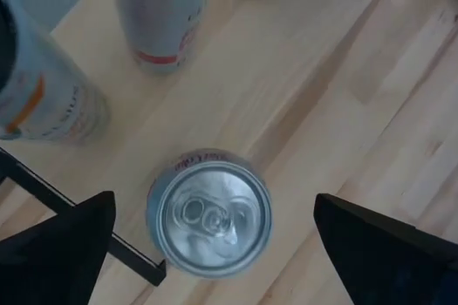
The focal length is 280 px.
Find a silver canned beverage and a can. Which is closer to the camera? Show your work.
Silver canned beverage: at (208, 199), depth ~ 12.8 cm
Can: at (159, 22), depth ~ 14.9 cm
Comparison: 12.8 < 14.9
Answer: silver canned beverage
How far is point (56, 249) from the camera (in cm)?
6.7
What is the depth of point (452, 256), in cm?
6.1
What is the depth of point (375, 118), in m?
0.43
